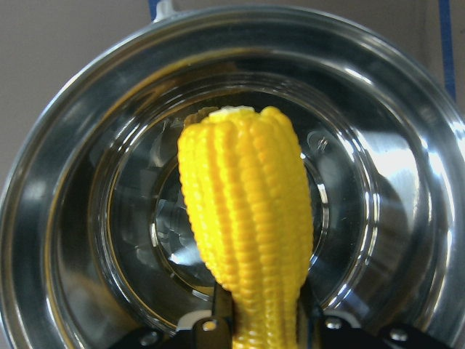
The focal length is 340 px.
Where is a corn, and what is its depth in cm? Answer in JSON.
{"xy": [244, 183], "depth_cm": 11.9}
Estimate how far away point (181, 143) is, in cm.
12.6
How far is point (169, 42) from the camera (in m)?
0.15
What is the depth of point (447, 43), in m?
0.29
